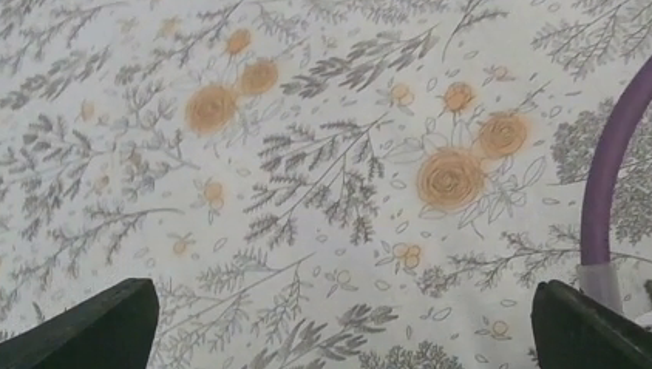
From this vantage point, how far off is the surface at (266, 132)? The depth is 451 millimeters.
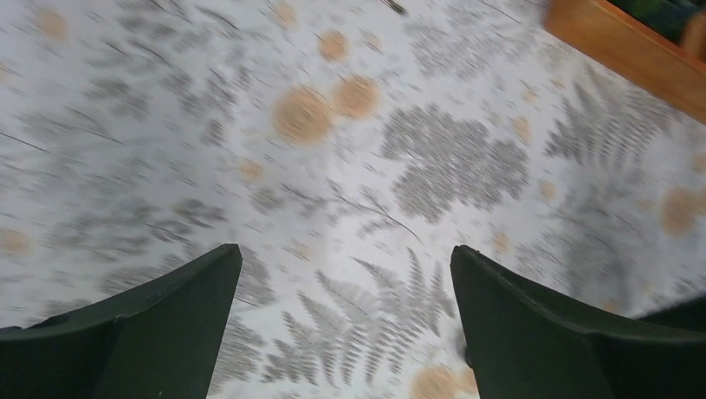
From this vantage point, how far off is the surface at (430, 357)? The depth is 297 millimeters.
